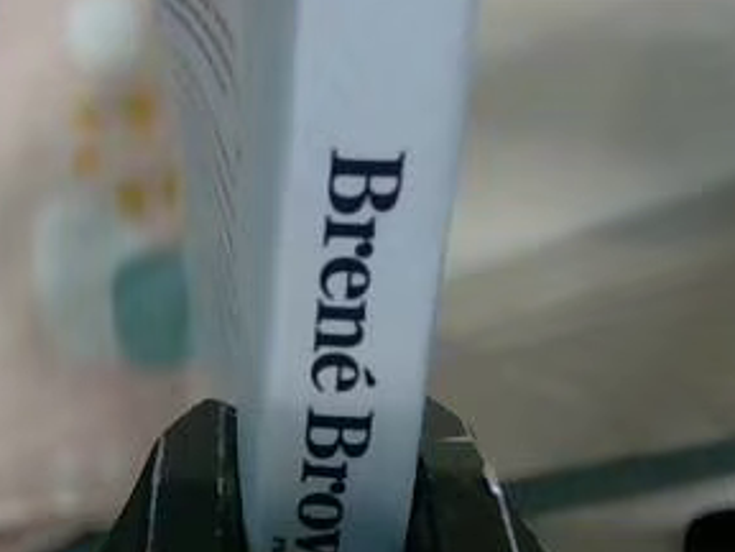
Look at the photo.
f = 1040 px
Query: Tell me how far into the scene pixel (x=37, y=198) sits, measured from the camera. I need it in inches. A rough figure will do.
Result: Somewhere near 17 inches.
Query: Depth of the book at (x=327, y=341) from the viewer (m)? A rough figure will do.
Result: The depth is 0.07 metres.
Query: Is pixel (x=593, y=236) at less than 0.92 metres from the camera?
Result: Yes
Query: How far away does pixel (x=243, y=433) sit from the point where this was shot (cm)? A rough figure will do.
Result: Roughly 8 centimetres.
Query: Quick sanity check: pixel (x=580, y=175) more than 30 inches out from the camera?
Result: No
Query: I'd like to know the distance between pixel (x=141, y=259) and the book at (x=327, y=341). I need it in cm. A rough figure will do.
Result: I get 36 centimetres.
